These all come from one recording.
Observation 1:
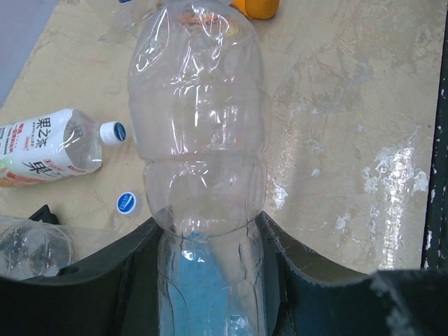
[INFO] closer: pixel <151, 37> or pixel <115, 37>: pixel <151, 37>
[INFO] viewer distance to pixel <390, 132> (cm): 29.1
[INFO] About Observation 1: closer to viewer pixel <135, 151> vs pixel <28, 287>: pixel <28, 287>
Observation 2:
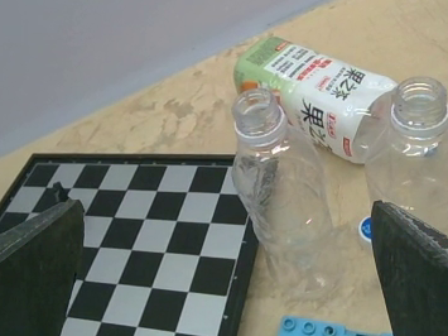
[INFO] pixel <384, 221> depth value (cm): 13.4
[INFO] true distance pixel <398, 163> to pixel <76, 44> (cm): 50.0
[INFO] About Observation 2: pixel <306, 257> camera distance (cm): 36.5
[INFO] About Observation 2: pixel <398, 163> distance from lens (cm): 27.6
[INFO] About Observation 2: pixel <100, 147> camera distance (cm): 62.8
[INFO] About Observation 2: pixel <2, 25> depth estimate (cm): 60.1
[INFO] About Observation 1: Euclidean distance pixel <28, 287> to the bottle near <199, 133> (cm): 5.8
